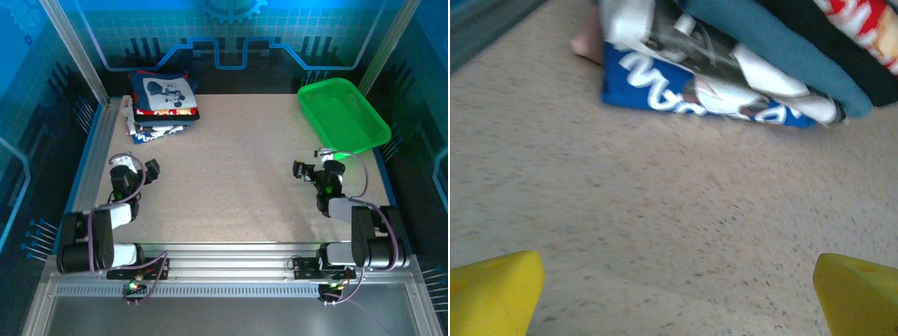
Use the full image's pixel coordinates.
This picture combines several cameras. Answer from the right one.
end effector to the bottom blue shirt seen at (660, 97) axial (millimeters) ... 169
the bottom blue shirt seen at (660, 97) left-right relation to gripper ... left
